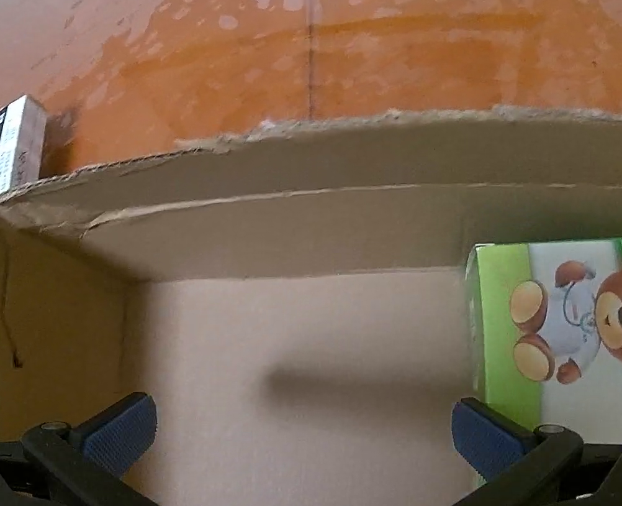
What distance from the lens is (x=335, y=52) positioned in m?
0.25

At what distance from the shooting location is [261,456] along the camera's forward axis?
0.629 feet

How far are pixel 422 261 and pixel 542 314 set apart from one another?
0.218ft

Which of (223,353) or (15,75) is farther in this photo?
(15,75)

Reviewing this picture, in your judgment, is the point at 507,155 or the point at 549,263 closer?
the point at 507,155

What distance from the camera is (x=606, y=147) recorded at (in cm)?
10.5

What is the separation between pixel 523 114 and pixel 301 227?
91mm

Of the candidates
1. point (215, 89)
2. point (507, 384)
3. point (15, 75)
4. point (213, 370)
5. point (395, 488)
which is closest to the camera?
point (507, 384)

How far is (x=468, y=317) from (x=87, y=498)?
0.16 metres

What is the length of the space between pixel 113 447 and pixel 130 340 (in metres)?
0.14

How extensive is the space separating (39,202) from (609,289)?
0.661ft

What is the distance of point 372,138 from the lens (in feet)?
0.38

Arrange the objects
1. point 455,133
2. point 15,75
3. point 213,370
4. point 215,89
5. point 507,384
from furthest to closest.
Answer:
point 15,75 → point 215,89 → point 213,370 → point 507,384 → point 455,133

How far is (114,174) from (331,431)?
13.4 centimetres

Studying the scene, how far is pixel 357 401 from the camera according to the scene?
0.19 meters

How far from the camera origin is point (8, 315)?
15.4cm

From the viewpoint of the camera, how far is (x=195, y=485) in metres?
0.19

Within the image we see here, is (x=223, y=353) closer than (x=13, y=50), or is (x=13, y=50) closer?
(x=223, y=353)

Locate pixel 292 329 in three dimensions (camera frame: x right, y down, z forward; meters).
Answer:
(-0.009, 0.034, 0.206)

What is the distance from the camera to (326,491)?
180 mm

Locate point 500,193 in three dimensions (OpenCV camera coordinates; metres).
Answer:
(0.059, -0.019, 0.135)

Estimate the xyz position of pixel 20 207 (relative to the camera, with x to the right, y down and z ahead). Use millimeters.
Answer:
(-108, -19, 148)

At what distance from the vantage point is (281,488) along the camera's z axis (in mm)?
185
